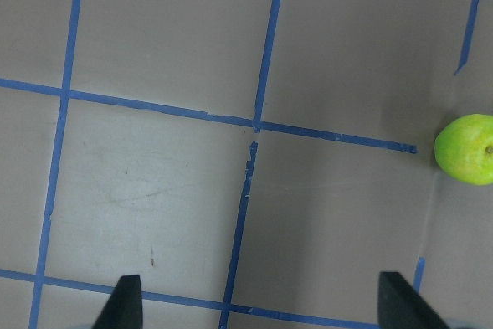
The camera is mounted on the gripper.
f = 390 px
1. Is the fingertip distance to the apple seen at [464, 145] shorter than 200 millimeters?
No
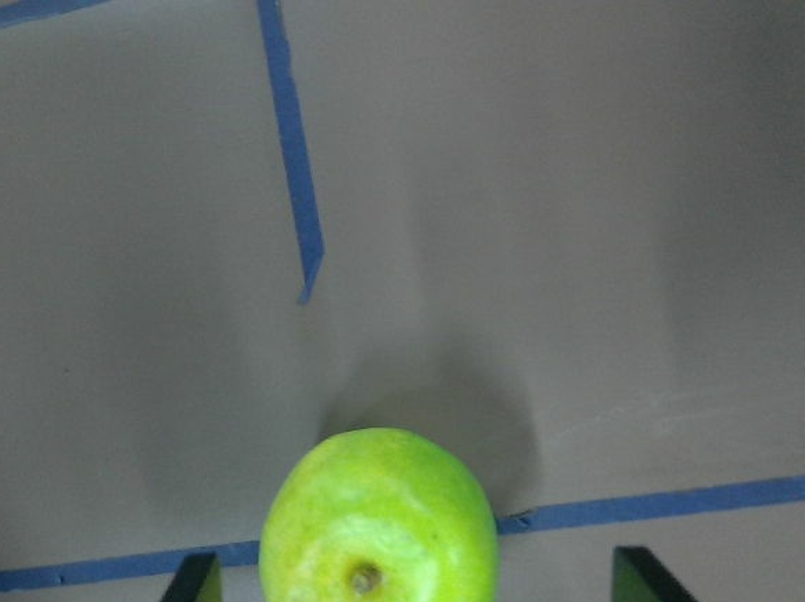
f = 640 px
2. Is the fingertip distance to the apple seen at [378, 543] shorter than 19 millimeters?
No
